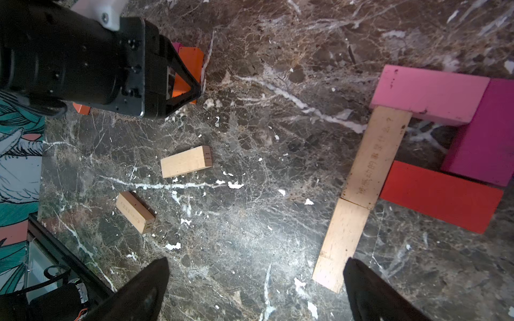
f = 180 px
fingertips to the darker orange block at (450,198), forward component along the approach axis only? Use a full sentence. In the gripper's forward direction, the gap from the tips to the darker orange block at (450,198) measures 4.0 cm.
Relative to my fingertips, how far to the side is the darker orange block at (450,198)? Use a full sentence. Lining my fingers up with the darker orange block at (450,198) takes a sideways move of 13.5 cm to the right.
